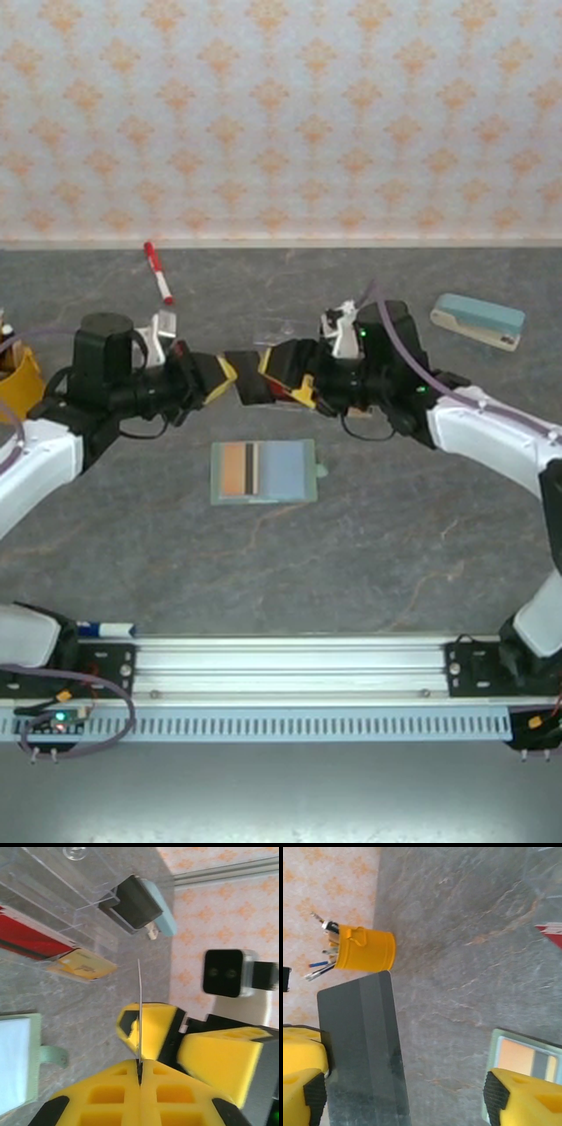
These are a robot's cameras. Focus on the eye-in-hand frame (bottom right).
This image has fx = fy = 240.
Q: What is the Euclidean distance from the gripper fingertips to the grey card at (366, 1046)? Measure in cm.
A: 2.6 centimeters
